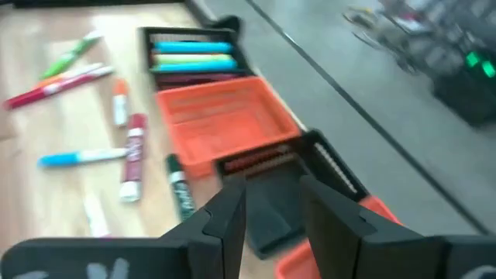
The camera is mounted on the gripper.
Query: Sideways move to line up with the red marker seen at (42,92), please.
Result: left 0.285 m
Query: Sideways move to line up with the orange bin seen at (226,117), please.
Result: left 0.045 m
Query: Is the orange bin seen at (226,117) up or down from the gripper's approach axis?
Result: down
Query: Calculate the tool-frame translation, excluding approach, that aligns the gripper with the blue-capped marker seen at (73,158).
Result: left 0.210 m, then down 0.063 m
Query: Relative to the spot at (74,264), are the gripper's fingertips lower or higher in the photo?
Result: higher
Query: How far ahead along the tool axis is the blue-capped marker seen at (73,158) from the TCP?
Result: ~0.161 m
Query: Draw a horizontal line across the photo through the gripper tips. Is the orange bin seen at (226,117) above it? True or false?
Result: true
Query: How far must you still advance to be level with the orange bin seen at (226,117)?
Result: ~0.273 m
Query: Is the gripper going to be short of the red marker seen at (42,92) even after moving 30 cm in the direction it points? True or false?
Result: false
